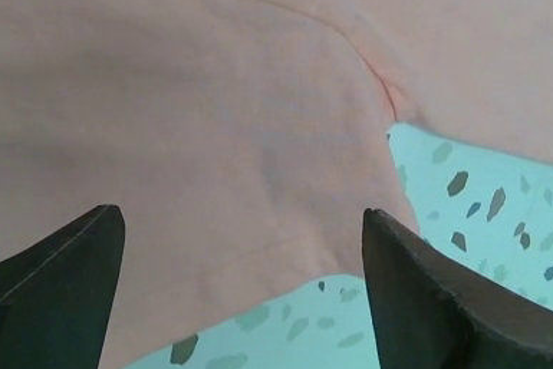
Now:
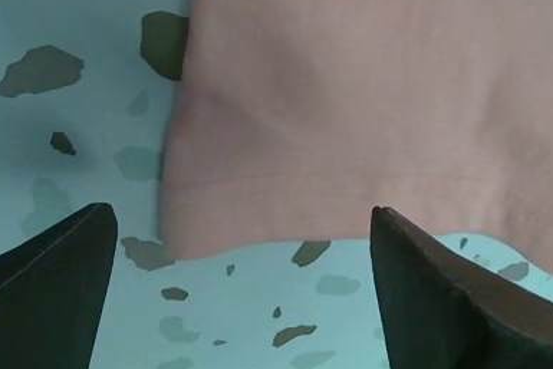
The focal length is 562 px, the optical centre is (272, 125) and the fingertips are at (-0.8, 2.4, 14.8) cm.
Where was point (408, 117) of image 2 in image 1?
[201, 222]
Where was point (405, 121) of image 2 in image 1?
[201, 226]
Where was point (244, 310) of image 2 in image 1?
out of view
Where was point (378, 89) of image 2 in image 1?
[163, 214]
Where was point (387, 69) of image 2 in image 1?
[161, 198]
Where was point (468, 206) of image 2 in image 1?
[299, 260]
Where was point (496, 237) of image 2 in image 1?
[340, 273]
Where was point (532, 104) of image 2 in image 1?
[301, 168]
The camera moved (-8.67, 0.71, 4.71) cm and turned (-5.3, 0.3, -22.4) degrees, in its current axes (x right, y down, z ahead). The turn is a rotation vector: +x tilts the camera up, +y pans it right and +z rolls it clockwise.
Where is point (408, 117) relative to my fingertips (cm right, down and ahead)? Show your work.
Same point in image 1: (201, 222)
Lens distortion: small
Without the rotation = (201, 222) rotated by (5.3, -0.3, 22.4) degrees = (177, 136)
Disparity in x = 177 - 408 = -231 px
Pixels from centre = 177 - 272 = -95 px
Depth = (focal length * move right - pixels from centre * move ahead) / disparity = (562 * (-8.67) - (-95) * 4.71) / (-231) = (-4872.54 - (-447.45)) / (-231) = -4425.09 / (-231) = 19.2 cm
Right of the camera = (x - centre x) * depth / focal length = (408 - 272) * 19.2 / 562 = 4.6 cm
Down from the camera = (y - centre y) * depth / focal length = (117 - 125) * 19.2 / 562 = -0.3 cm
Offset = (right, down, depth) - fingertips = (4.6, -0.3, 19.2) - (-0.8, 2.4, 14.8) = (5.4, -2.7, 4.4) cm
Between the fingers? no
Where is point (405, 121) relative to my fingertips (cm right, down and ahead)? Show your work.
Same point in image 1: (201, 226)
Lens distortion: small
Without the rotation = (201, 226) rotated by (5.3, -0.3, 22.4) degrees = (176, 140)
Disparity in x = 176 - 405 = -229 px
Pixels from centre = 176 - 272 = -96 px
Depth = (focal length * move right - pixels from centre * move ahead) / disparity = (562 * (-8.67) - (-96) * 4.71) / (-229) = (-4872.54 - (-452.16)) / (-229) = -4420.38 / (-229) = 19.3 cm
Right of the camera = (x - centre x) * depth / focal length = (405 - 272) * 19.3 / 562 = 4.6 cm
Down from the camera = (y - centre y) * depth / focal length = (121 - 125) * 19.3 / 562 = -0.1 cm
Offset = (right, down, depth) - fingertips = (4.6, -0.1, 19.3) - (-0.8, 2.4, 14.8) = (5.4, -2.5, 4.5) cm
Between the fingers? no
